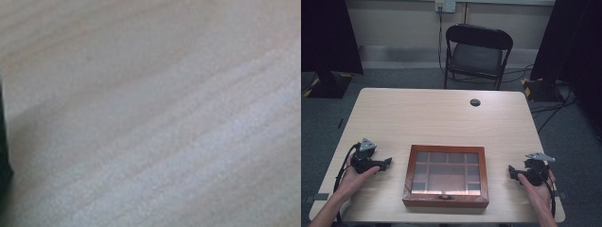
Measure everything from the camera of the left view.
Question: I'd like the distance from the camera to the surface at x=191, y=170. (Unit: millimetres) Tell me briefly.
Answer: The depth is 106 millimeters.

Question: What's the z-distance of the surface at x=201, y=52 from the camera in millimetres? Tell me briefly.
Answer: Estimated at 118 millimeters.

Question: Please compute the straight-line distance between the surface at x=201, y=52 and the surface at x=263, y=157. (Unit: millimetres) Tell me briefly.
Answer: My estimate is 30 millimeters.

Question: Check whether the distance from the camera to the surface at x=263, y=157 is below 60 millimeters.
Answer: no

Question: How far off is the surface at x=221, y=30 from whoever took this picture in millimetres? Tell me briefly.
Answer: It's 120 millimeters away.

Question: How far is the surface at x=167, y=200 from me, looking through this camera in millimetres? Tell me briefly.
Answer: Approximately 103 millimeters.

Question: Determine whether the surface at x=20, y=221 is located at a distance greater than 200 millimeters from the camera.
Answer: no

